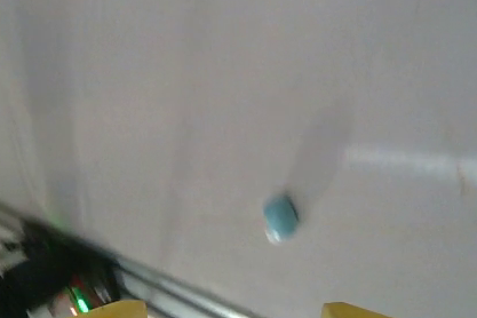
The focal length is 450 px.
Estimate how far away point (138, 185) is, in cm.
34.2
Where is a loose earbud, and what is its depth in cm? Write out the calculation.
Position in the image: (281, 219)
Opposite edges: (278, 196), (285, 240)
Size in pixels = √((285 - 278)² + (240 - 196)²) = 45 px
Physical size ≈ 2.3 cm
Distance = focal length · physical size / size in pixels = 450 · 2.3 / 45 = 23.0 cm
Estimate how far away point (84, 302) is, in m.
0.486
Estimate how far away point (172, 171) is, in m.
0.303
